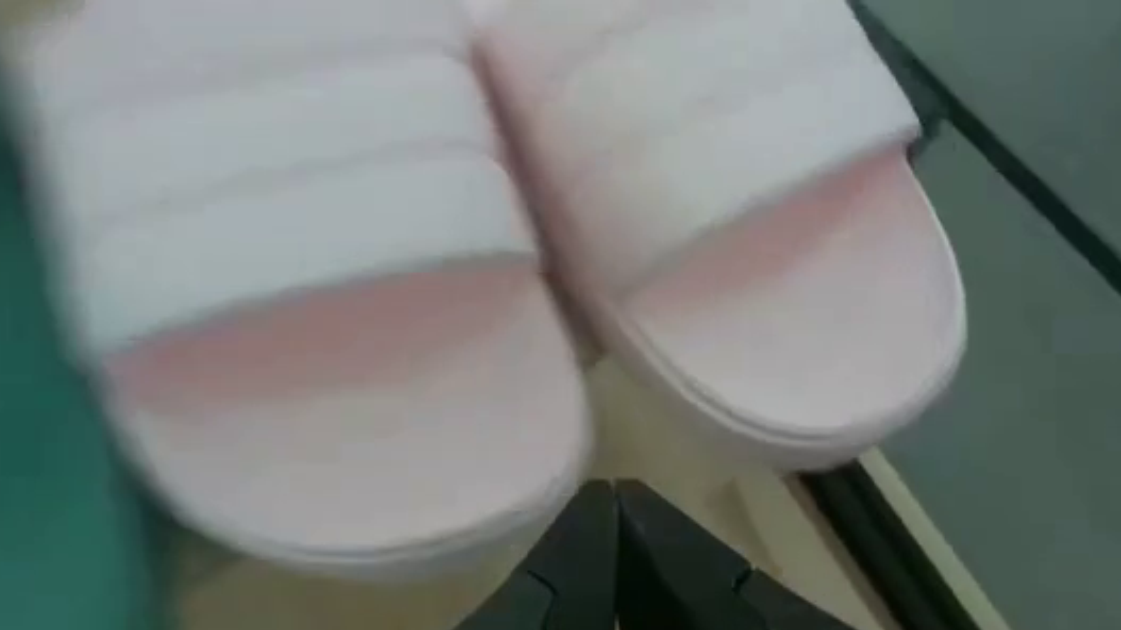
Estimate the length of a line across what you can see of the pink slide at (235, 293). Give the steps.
Real span ≈ 8.4 cm
Endpoints: (79, 344), (520, 203)
Span in the image = √((520 - 79)² + (344 - 203)²) = 463 px
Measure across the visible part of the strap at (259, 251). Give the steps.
Real span ≈ 8.3 cm
Endpoints: (69, 292), (516, 196)
Span in the image = √((516 - 69)² + (292 - 196)²) = 457 px
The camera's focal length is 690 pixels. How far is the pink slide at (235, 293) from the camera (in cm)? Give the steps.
Distance = focal length × real span / span in the image = 690 × 8.4 / 463 = 12.5 cm
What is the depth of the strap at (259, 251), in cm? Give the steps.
Distance = focal length × real span / span in the image = 690 × 8.3 / 457 = 12.5 cm
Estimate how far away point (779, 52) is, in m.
0.141
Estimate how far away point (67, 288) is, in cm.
12.5
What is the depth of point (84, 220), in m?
0.122
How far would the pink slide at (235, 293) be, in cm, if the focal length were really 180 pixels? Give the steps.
Distance = focal length × real span / span in the image = 180 × 8.4 / 463 = 3.3 cm
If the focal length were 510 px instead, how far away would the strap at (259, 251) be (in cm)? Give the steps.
Distance = focal length × real span / span in the image = 510 × 8.3 / 457 = 9.3 cm
